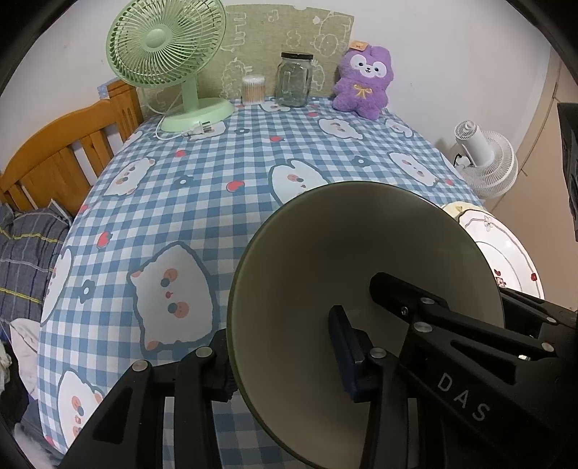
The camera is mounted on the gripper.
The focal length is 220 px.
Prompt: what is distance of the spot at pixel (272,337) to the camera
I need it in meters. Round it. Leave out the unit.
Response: 0.09

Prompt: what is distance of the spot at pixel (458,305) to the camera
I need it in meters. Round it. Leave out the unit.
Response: 0.09

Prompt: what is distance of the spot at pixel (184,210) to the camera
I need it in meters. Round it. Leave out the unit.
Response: 0.23

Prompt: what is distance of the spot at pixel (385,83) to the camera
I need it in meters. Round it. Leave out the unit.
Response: 0.39

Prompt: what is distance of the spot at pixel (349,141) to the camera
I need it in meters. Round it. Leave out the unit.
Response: 0.35

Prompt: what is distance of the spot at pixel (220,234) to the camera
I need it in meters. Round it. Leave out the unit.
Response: 0.21

